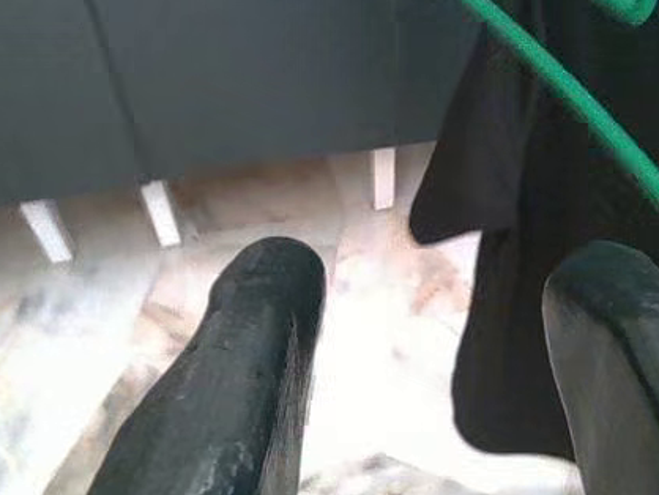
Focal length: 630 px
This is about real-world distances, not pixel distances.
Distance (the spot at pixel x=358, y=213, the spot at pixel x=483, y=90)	837 millimetres.
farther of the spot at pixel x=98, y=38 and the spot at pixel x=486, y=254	The spot at pixel x=98, y=38.
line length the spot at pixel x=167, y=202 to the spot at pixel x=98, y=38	346 millimetres.
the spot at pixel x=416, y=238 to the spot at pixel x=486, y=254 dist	72 millimetres.
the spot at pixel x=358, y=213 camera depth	1247 millimetres.
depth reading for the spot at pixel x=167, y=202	1125 millimetres.
